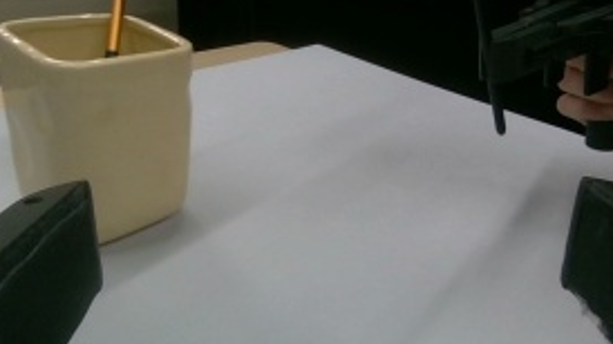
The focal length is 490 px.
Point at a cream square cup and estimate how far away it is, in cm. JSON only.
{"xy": [97, 117], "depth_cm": 23.0}
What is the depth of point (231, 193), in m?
0.343
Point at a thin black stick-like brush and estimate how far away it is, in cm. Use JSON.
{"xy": [479, 7], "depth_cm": 24.8}
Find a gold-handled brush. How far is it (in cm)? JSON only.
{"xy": [115, 12], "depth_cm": 29.1}
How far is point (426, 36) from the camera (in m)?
1.181
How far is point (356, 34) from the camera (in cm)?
131.9
